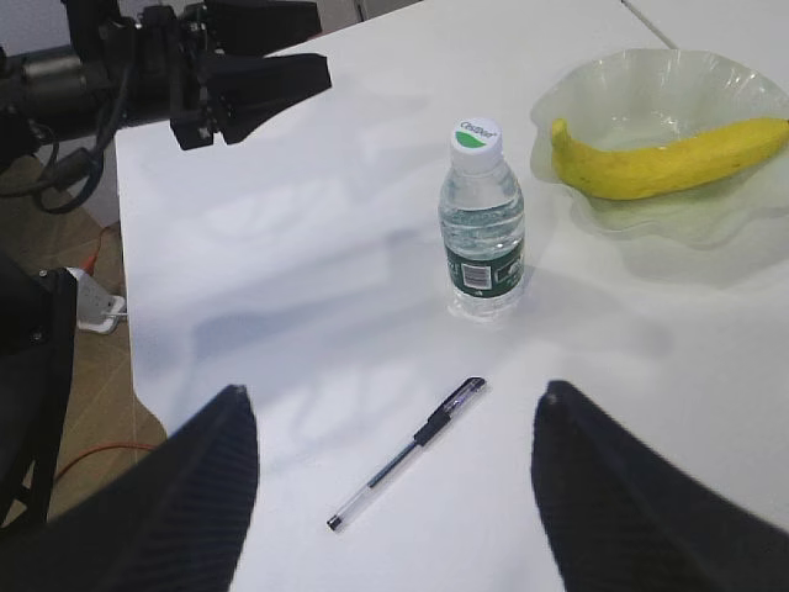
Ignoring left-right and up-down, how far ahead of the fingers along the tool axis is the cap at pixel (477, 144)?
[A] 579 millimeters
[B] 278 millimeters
B

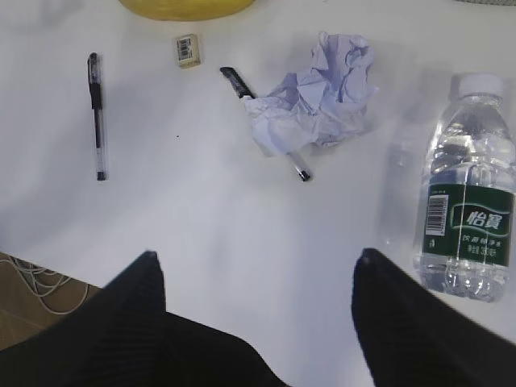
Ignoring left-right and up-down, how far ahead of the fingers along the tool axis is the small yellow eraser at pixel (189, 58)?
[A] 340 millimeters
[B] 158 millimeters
A

